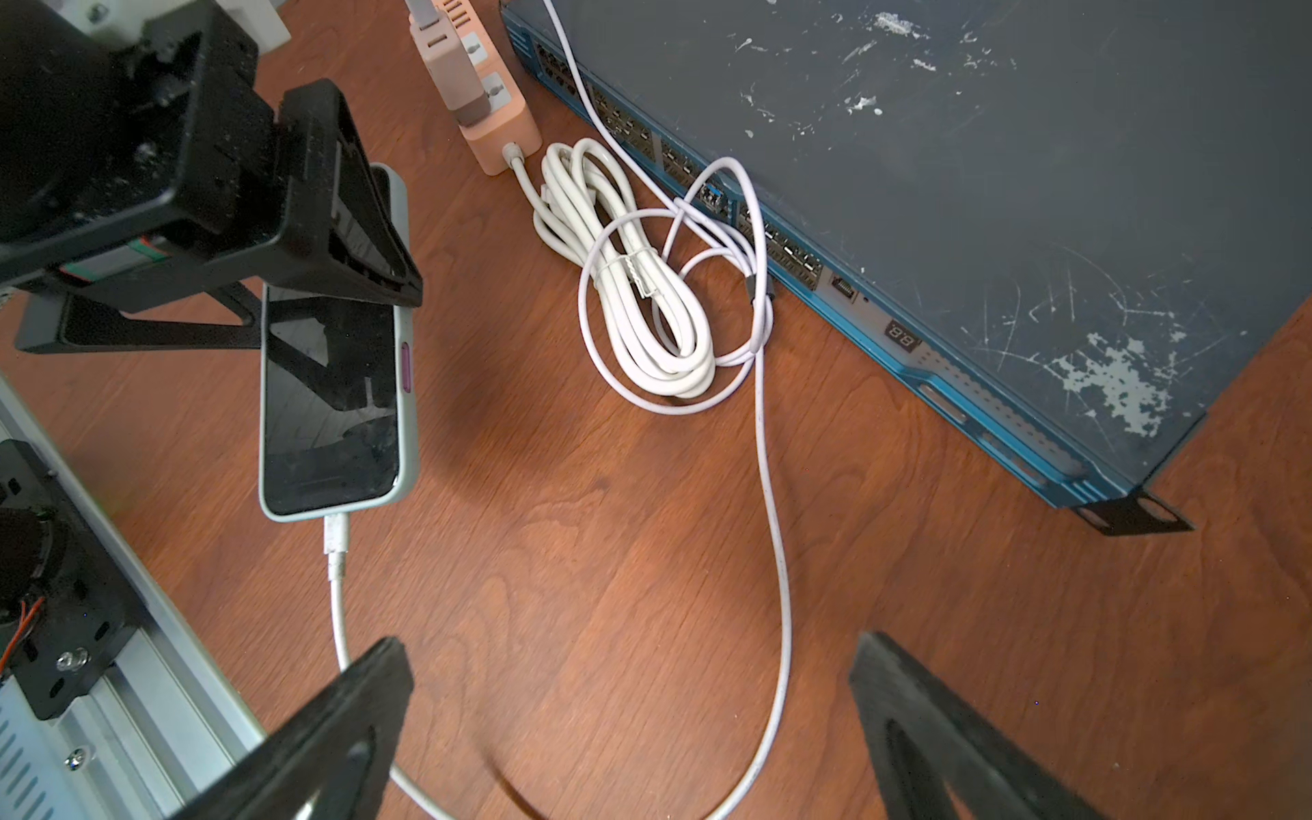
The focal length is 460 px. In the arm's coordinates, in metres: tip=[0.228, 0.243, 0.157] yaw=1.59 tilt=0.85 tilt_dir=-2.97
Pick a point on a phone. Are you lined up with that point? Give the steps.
Phone: pixel (339, 434)
Where the gripper would land if lowered straight down: (695, 629)
Error right in the picture ≈ -0.143 m
Error up in the picture ≈ 0.073 m
Picture right, in the arm's axes = (cos(yaw), sin(yaw)) = (cos(1.59), sin(1.59)) = (-0.019, 1.000)
Picture up, in the arm's axes = (-sin(yaw), cos(yaw)) = (-1.000, -0.019)
Move = error right · picture right + error up · picture up = -0.143 · (-0.019, 1.000) + 0.073 · (-1.000, -0.019) = (-0.070, -0.144) m
Goal = tip + move = (0.228, 0.243) + (-0.070, -0.144) = (0.158, 0.099) m
Distance to move = √((-0.070)² + (-0.144)²) = 0.160 m
Lined up (within 0.02 m)? 0.160 ≥ 0.02, so no
